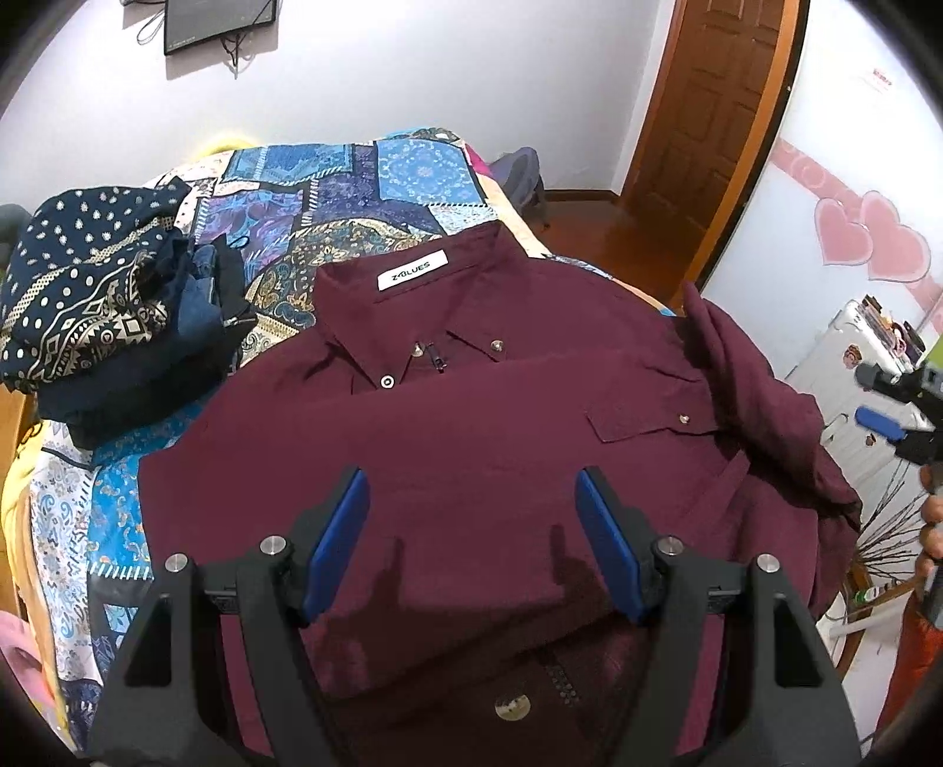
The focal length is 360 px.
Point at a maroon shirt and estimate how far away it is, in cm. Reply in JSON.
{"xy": [472, 449], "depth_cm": 20.3}
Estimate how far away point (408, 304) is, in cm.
29.4
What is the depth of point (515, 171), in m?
1.288
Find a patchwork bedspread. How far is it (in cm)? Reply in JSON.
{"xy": [378, 183], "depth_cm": 55.9}
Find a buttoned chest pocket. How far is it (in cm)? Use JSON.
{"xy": [649, 422], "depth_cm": 21.4}
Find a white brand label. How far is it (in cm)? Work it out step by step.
Position in the image: (413, 270)
Opposite edges: (377, 283), (446, 256)
Size in pixels = sqrt((446 - 377)^2 + (283 - 256)^2) = 74 px
Physical size: about 6.5 cm
Distance from the camera = focal length * physical size / size in pixels = 360 * 6.5 / 74 = 31.6 cm
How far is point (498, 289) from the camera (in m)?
0.298
